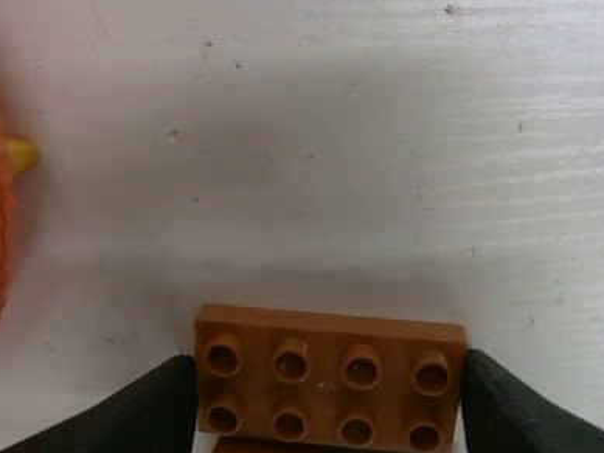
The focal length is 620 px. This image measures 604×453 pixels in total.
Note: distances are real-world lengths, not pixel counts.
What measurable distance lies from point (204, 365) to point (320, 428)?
3.2cm

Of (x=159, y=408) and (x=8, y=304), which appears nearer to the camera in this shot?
(x=159, y=408)

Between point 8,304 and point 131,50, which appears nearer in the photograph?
point 131,50

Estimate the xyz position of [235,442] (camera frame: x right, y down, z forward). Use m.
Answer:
(-0.017, 0.055, 0.154)

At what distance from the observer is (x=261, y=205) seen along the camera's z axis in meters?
0.14

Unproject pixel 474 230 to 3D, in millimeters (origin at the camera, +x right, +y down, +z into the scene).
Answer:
(39, 1, 137)

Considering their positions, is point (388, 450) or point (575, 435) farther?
point (388, 450)

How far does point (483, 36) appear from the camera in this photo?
12.7 cm

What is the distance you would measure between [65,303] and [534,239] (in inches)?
4.53

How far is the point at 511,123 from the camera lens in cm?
13.0

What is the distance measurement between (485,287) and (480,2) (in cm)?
6.2

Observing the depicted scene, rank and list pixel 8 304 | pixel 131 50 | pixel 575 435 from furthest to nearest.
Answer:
pixel 8 304
pixel 131 50
pixel 575 435

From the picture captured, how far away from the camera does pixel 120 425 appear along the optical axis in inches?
3.86

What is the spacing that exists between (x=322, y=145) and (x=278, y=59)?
20 mm

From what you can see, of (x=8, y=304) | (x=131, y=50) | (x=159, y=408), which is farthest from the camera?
(x=8, y=304)

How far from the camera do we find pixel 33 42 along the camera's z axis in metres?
0.14

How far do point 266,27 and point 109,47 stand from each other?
34 mm

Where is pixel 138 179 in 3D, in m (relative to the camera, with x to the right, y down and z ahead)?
(-0.037, -0.011, 0.146)

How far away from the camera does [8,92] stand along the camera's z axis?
14.5 centimetres

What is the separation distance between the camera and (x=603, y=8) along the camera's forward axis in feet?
0.40

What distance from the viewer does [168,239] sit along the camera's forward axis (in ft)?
0.49

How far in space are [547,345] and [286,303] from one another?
6.4cm

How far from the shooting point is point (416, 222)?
139mm
